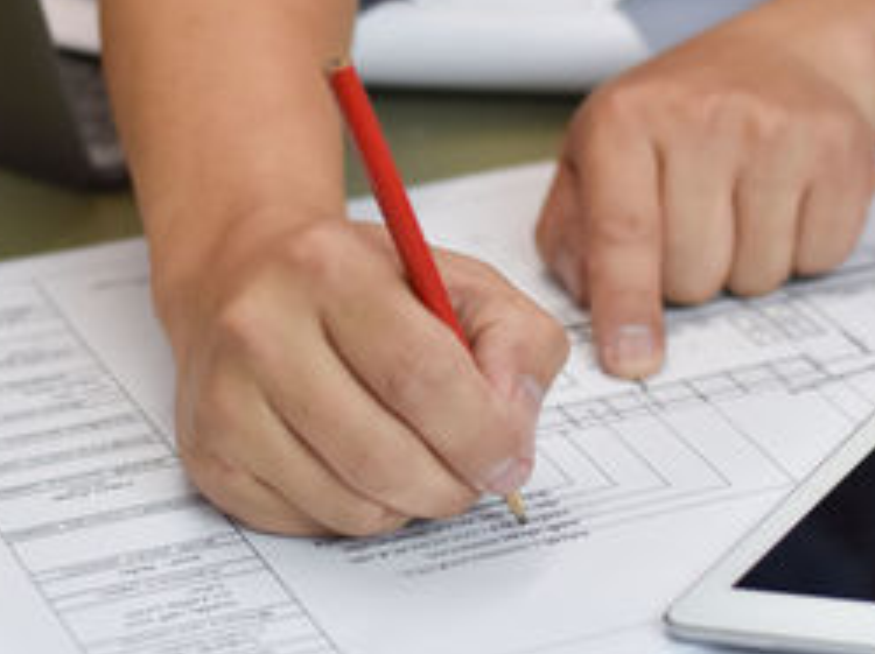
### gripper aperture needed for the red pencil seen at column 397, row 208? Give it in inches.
0.3

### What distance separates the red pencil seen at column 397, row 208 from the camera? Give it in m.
0.792

